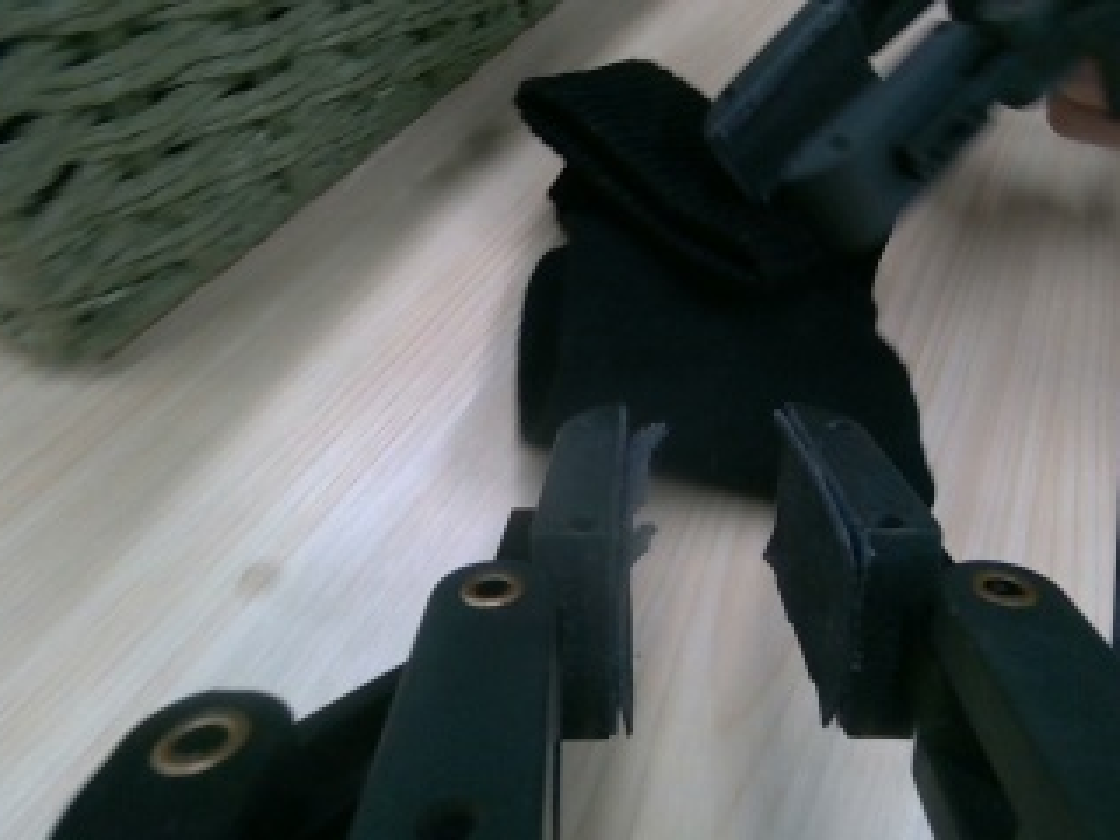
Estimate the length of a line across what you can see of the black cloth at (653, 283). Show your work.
Actual size ≈ 8.3 cm
Endpoints: (533, 283), (873, 283)
Size in the image = 873 - 533 = 340 px
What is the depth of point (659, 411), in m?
0.144
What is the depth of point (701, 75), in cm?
24.4
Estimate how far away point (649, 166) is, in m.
0.164
